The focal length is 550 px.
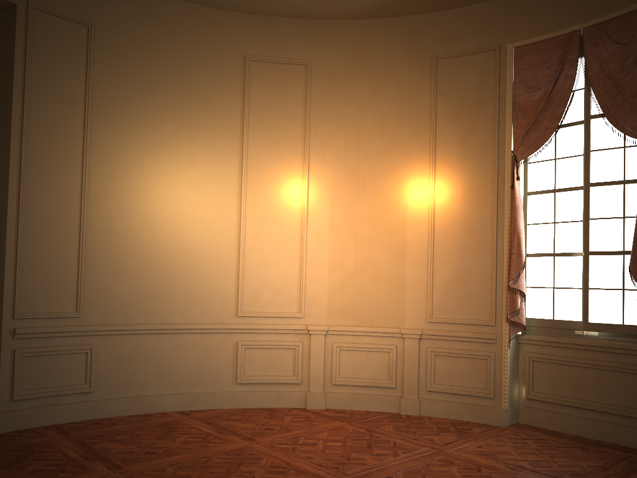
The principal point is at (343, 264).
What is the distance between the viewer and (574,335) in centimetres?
514

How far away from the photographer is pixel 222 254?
5.86m

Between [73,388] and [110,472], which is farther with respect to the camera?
[73,388]

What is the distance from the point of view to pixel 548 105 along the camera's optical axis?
17.1 ft

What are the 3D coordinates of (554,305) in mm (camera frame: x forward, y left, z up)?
(5319, -2030, -399)

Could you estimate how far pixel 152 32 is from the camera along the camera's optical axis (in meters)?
5.62

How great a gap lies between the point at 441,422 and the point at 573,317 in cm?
162

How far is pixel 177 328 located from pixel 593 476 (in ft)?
13.1

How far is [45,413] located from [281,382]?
223 cm

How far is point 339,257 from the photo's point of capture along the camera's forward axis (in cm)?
600

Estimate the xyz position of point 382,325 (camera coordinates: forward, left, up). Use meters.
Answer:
(5.90, -0.42, -0.65)

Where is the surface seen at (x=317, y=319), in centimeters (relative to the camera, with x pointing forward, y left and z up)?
(598, 29, -60)

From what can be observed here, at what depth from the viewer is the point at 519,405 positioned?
5.54m

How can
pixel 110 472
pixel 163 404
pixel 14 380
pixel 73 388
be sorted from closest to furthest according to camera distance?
pixel 110 472 → pixel 14 380 → pixel 73 388 → pixel 163 404

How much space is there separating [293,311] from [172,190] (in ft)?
5.87

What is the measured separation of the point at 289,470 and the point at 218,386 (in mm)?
2090

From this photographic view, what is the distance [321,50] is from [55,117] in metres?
2.80

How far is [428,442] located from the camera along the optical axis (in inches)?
186

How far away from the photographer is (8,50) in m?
4.87

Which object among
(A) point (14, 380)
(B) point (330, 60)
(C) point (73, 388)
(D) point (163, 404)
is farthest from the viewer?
(B) point (330, 60)

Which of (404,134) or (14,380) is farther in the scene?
(404,134)

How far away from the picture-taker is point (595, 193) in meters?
4.99

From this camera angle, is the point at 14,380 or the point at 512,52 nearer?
the point at 14,380
